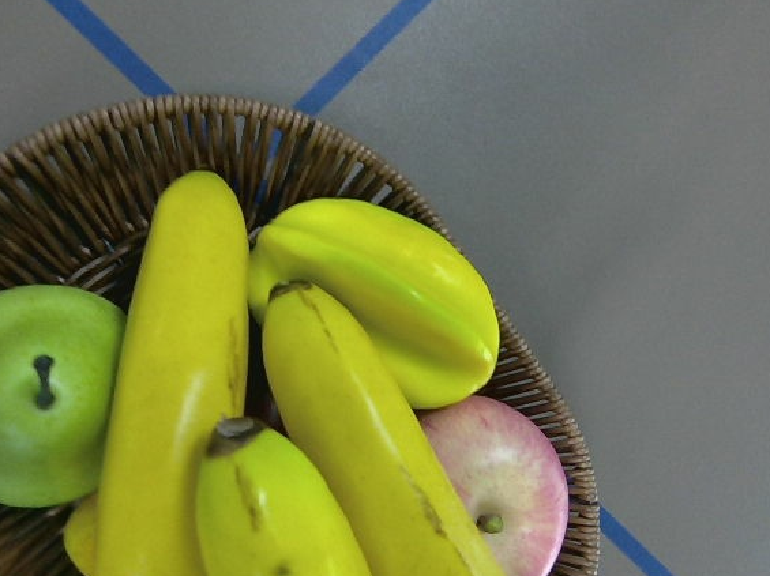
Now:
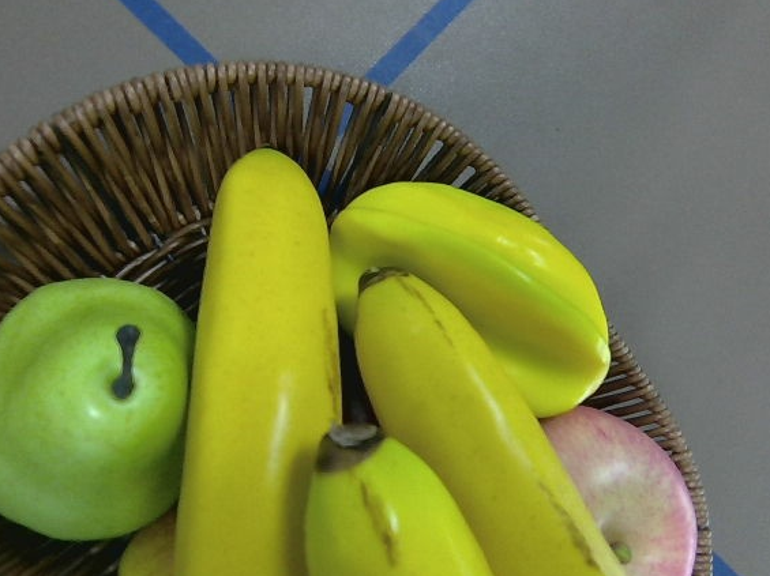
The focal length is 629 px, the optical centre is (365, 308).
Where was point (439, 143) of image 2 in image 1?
[359, 164]
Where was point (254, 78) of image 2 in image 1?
[189, 109]
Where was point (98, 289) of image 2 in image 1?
[41, 300]
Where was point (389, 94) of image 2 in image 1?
[312, 122]
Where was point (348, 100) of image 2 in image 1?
[276, 127]
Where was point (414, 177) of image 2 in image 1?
[339, 192]
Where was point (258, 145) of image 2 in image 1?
[197, 165]
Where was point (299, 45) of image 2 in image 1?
[242, 68]
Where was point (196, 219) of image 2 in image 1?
[145, 228]
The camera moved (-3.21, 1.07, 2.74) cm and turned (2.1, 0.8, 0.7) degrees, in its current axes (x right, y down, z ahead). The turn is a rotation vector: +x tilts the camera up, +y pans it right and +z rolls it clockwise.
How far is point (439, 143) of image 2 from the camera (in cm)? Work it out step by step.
Same point in image 1: (359, 164)
Lens distortion: small
With the camera's turn undone = (359, 164) rotated by (-2.1, -0.8, -0.7) degrees = (349, 188)
Parallax in x = 349 - 439 = -90 px
Pixels from centre = 349 - 365 = -16 px
Depth = (focal length * move right - pixels from centre * move ahead) / parallax = (629 * (-3.21) - (-16) * 2.74) / (-90) = (-2019.09 - (-43.84)) / (-90) = -1975.25 / (-90) = 21.9 cm
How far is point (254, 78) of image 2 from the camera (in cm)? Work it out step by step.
Same point in image 1: (189, 109)
Lens distortion: small
With the camera's turn undone = (189, 109) rotated by (-2.1, -0.8, -0.7) degrees = (179, 136)
Parallax in x = 179 - 254 = -75 px
Pixels from centre = 179 - 365 = -186 px
Depth = (focal length * move right - pixels from centre * move ahead) / parallax = (629 * (-3.21) - (-186) * 2.74) / (-75) = (-2019.09 - (-509.64)) / (-75) = -1509.45 / (-75) = 20.1 cm
